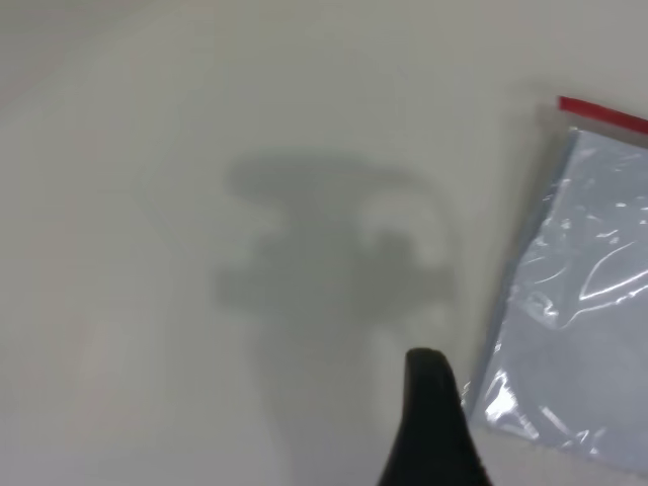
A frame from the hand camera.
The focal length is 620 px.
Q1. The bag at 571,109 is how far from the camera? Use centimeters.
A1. 42.6 cm

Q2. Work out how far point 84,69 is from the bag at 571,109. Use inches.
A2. 13.3 in

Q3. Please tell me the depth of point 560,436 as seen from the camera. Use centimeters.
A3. 44.1 cm

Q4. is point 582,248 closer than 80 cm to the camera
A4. Yes

